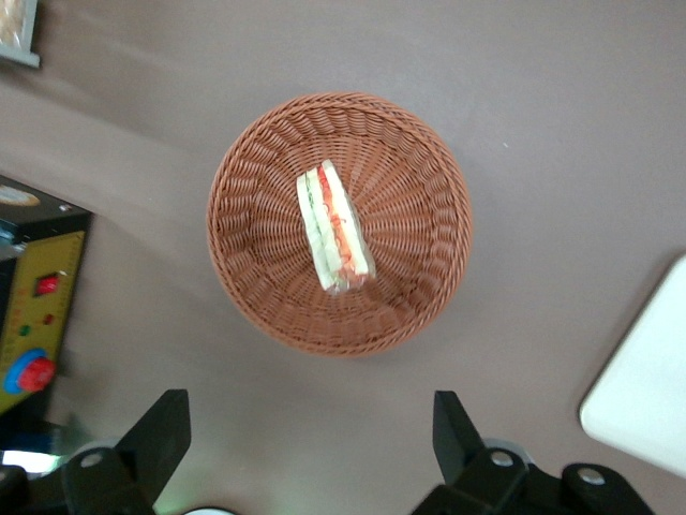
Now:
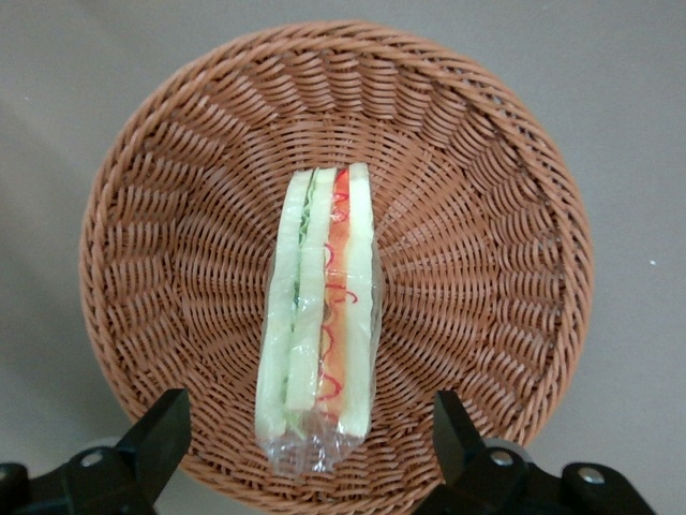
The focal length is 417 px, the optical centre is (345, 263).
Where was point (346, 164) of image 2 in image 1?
[321, 163]
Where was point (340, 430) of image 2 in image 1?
[356, 273]
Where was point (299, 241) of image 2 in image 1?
[311, 207]
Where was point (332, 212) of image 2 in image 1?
[322, 188]
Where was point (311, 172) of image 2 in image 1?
[304, 174]
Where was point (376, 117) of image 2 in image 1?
[326, 133]
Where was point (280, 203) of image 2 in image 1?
[296, 197]
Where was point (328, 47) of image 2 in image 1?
[289, 114]
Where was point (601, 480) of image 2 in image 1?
on the gripper
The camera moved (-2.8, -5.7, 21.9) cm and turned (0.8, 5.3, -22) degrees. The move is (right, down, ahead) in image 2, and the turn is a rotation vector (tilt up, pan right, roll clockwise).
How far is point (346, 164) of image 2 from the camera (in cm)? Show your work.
Same point in image 1: (321, 163)
Lens distortion: small
Corrected for the turn = (321, 163) rotated by (-0.8, -5.3, 22) degrees = (321, 159)
Parallax in x = 321 − 346 = -25 px
Pixels from centre = 321 − 345 = -24 px
Depth = (focal length × move right − pixels from centre × move ahead) / parallax = (417 × (-2.8) − (-24) × 21.9) / (-25) = (-1167.6 − (-525.6)) / (-25) = -642 / (-25) = 25.7 cm
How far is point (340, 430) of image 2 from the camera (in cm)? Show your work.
Same point in image 1: (356, 273)
Lens distortion: small
Corrected for the turn = (356, 273) rotated by (-0.8, -5.3, 22) degrees = (313, 275)
Parallax in y = 275 − 430 = -155 px
Pixels from centre = 275 − 263 = 12 px
Depth = (focal length × move down − pixels from centre × move ahead) / parallax = (417 × (-5.7) − 12 × 21.9) / (-155) = (-2376.9 − 262.8) / (-155) = -2639.7 / (-155) = 17.0 cm
